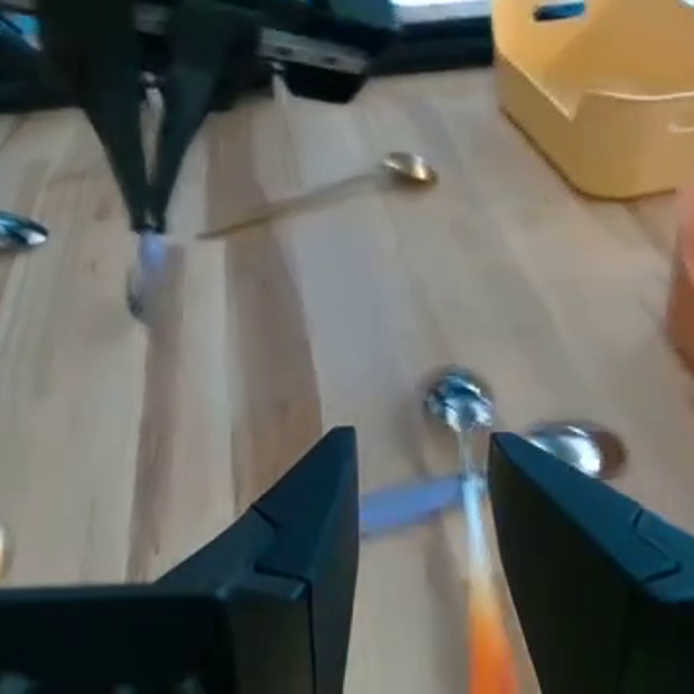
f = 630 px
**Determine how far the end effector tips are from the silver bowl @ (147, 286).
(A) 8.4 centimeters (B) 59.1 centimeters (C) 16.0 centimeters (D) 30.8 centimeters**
(D) 30.8 centimeters

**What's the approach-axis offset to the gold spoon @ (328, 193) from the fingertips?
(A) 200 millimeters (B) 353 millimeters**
(B) 353 millimeters

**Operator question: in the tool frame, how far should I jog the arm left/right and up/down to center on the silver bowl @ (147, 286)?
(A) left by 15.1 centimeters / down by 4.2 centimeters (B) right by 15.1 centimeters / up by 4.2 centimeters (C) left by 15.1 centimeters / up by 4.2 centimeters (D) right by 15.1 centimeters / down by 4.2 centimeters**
(A) left by 15.1 centimeters / down by 4.2 centimeters

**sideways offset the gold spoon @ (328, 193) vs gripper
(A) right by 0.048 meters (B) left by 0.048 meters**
(B) left by 0.048 meters

